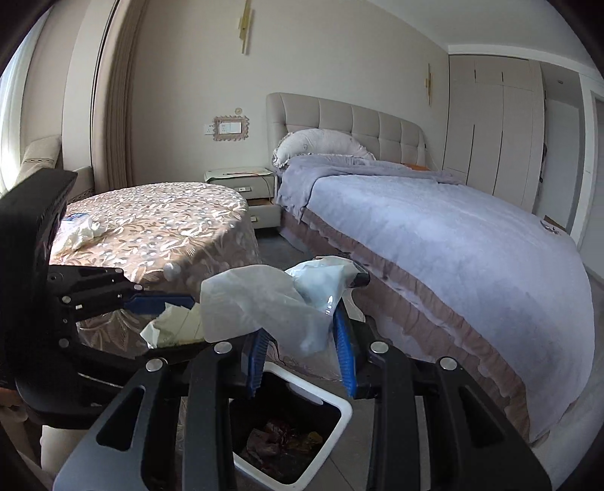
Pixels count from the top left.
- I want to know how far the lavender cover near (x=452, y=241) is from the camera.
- 21.1 in.
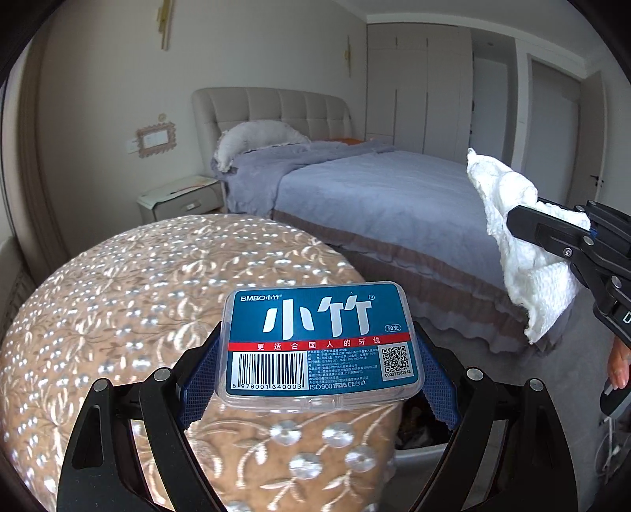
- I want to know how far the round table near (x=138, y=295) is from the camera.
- 11.9 in.
